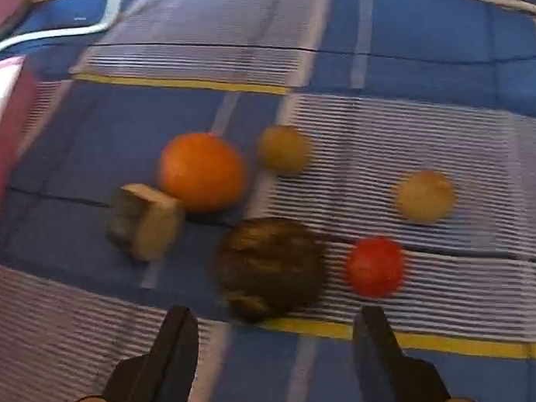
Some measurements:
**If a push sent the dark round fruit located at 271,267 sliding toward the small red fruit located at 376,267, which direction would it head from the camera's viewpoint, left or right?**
Right

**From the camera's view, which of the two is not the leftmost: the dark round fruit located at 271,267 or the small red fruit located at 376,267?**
The small red fruit

